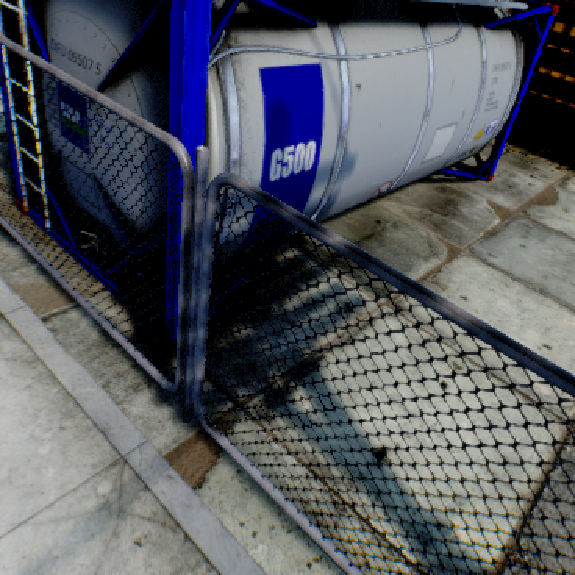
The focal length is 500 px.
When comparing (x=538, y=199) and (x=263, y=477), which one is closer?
(x=263, y=477)

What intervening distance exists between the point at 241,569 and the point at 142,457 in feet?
3.36

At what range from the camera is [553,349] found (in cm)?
522

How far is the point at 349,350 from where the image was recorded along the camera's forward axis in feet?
15.8

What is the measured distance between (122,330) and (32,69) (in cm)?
245

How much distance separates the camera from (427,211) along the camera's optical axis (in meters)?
7.39

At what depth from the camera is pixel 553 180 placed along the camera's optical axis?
30.4 ft

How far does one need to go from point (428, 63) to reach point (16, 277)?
487cm

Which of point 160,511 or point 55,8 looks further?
point 55,8

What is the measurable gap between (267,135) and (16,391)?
2.72 meters

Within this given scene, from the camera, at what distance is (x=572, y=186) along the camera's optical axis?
9162 millimetres

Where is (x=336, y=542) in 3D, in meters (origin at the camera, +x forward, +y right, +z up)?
(3.43, 0.34, -1.63)

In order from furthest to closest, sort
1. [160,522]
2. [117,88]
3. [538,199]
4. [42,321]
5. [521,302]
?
[538,199] > [521,302] > [42,321] > [117,88] > [160,522]

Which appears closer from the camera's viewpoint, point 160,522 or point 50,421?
point 160,522

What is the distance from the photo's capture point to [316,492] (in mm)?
3680

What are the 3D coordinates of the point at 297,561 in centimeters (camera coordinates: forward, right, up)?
(332, 9, -167)

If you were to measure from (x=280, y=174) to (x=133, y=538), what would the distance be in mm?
2825

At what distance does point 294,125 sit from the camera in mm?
4150

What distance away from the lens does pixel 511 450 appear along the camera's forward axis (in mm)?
4140

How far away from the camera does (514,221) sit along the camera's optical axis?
7.57 metres

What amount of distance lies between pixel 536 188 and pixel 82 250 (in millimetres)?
7746

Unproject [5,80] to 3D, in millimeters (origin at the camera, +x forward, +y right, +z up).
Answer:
(5016, -2751, 2070)

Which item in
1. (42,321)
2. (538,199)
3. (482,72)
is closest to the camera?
(42,321)
